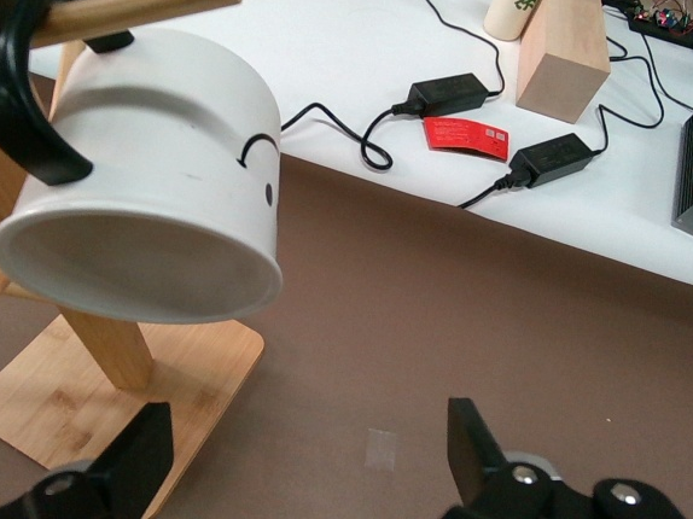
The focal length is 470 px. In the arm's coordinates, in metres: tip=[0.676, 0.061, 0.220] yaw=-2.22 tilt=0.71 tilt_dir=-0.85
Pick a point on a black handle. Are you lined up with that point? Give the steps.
Black handle: pixel (6, 108)
Spot straight below the gripper: (280, 489)
Error right in the image: about -0.089 m
Error up in the image: about 0.053 m
Image right, in the arm's axes = (cos(yaw), sin(yaw)) = (cos(-2.22), sin(-2.22)) = (-0.605, -0.797)
Image up, in the arm's axes = (-sin(yaw), cos(yaw)) = (0.797, -0.605)
Move = error right * image right + error up * image up = -0.089 * (-0.605, -0.797) + 0.053 * (0.797, -0.605) = (0.096, 0.039) m
New position = tip + move = (0.676, 0.061) + (0.096, 0.039) = (0.772, 0.100) m
Distance to move = sqrt(0.096^2 + 0.039^2) = 0.104 m
Lined up (within 0.02 m)? 0.104 >= 0.02, so no
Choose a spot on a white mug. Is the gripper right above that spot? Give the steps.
White mug: pixel (162, 235)
Spot straight below the gripper: (280, 489)
Error right in the image: about -0.062 m
Error up in the image: about 0.063 m
Image right, in the arm's axes = (cos(yaw), sin(yaw)) = (cos(-2.22), sin(-2.22)) = (-0.605, -0.797)
Image up, in the arm's axes = (-sin(yaw), cos(yaw)) = (0.797, -0.605)
Move = error right * image right + error up * image up = -0.062 * (-0.605, -0.797) + 0.063 * (0.797, -0.605) = (0.088, 0.011) m
New position = tip + move = (0.676, 0.061) + (0.088, 0.011) = (0.764, 0.072) m
Distance to move = sqrt(0.088^2 + 0.011^2) = 0.089 m
Lined up (within 0.02 m)? 0.089 >= 0.02, so no
